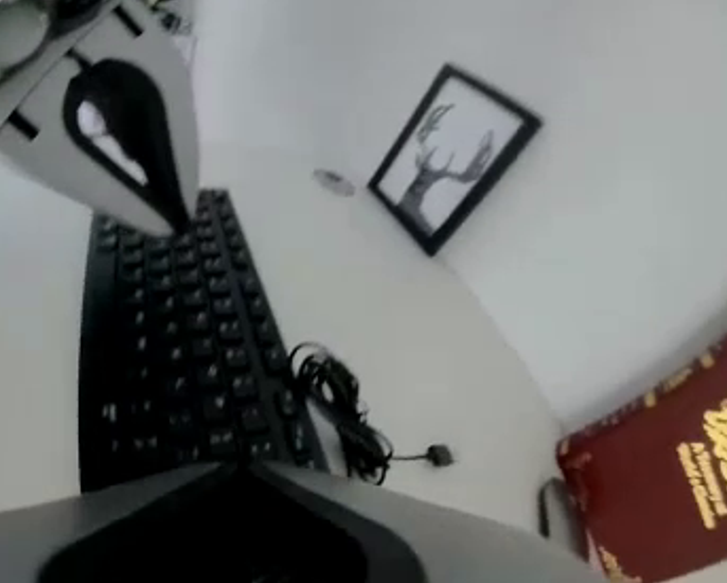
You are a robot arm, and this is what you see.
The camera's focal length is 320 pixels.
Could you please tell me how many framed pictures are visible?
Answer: There is one framed picture visible.
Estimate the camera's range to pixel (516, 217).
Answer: ~14.9 inches
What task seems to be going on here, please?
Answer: The gripper seems to be positioned over a desk, perhaps to handle something there, but the exact task isn't clear.
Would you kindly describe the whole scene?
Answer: A gripper is seen over a white surface holding a black keyboard with its cable bundled beside it. A black-framed picture of an antlered deer stands near a white wall. To the right there is a dark red object with gold lettering and trim.
